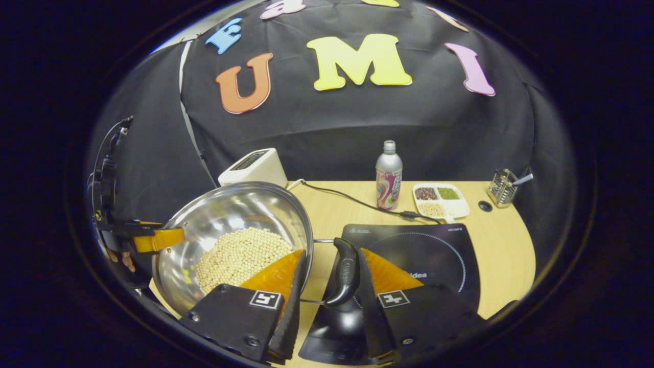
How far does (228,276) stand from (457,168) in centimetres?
81.9

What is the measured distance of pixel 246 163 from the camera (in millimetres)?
470

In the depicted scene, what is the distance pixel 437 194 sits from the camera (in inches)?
16.33

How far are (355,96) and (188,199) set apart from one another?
976 mm

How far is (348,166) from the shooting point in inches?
26.22

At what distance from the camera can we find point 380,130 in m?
0.55

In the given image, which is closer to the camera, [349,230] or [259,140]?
[349,230]

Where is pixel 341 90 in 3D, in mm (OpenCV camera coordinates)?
(47, -401, 496)

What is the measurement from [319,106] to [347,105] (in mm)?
103

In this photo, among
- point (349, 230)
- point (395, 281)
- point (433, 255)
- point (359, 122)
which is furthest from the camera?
point (359, 122)

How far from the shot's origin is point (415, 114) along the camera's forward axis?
1.567ft

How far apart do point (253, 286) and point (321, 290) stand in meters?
0.23

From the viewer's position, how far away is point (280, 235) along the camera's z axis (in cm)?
22.0

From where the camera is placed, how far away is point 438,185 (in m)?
0.45

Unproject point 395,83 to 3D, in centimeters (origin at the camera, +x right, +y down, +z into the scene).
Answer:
(23.9, -42.5, 43.2)

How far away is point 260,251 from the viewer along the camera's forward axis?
0.666 feet

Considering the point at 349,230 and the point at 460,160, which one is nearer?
the point at 349,230

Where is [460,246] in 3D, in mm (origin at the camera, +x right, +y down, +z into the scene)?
(260, 130, 221)

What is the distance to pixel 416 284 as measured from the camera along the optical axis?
0.225 feet

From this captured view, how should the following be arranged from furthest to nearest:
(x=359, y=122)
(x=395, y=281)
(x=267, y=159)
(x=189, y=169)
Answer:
1. (x=189, y=169)
2. (x=359, y=122)
3. (x=267, y=159)
4. (x=395, y=281)

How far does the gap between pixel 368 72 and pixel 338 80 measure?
0.383 ft

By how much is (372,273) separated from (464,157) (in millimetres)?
705

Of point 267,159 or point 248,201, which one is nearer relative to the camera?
point 248,201
